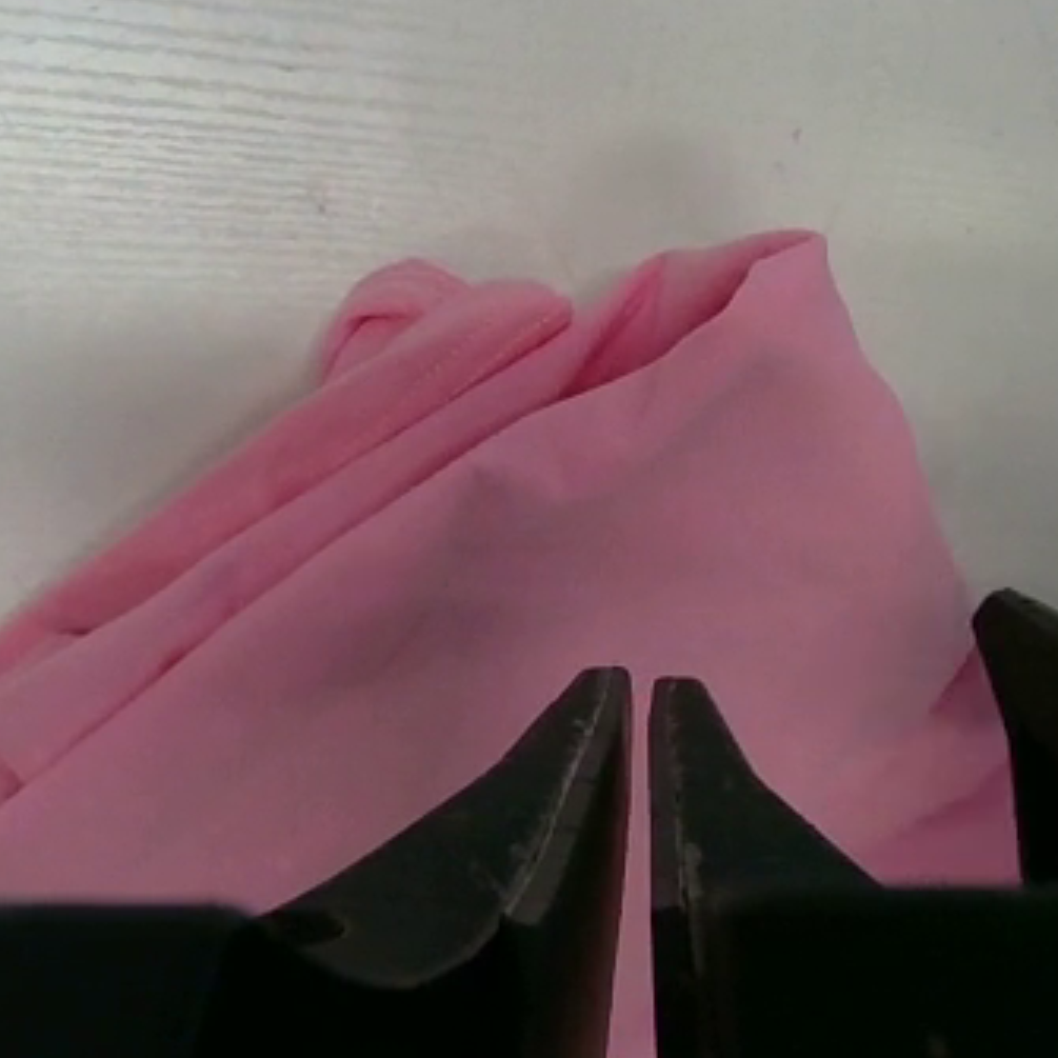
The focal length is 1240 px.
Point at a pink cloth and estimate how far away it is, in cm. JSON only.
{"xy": [522, 491], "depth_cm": 24.2}
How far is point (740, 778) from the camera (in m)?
0.108
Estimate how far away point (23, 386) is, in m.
0.231
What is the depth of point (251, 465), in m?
0.241
